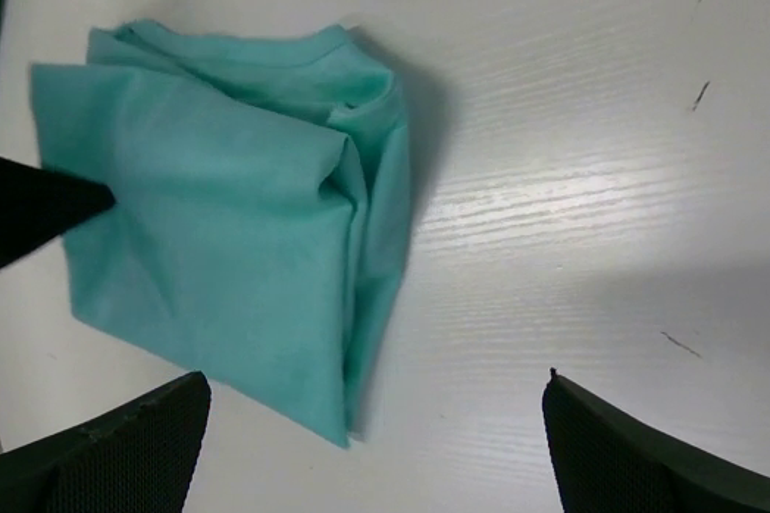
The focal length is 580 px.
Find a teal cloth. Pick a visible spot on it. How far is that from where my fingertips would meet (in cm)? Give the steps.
Where the fingertips would meet: pixel (373, 387), depth ≈ 14.9 cm
Teal cloth: pixel (247, 257), depth ≈ 33.7 cm
Ahead = object depth - fingertip depth = 33.7 - 14.9 = 18.8 cm
Right of the fingertips ≈ -8.1 cm
Down from the fingertips ≈ -5.1 cm
Distance = √(ahead² + right² + down²) = √(18.8² + (-8.1)² + (-5.1)²) = 21.1 cm
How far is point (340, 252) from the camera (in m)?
0.298
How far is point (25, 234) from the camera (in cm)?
33.1
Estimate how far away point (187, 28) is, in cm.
36.0
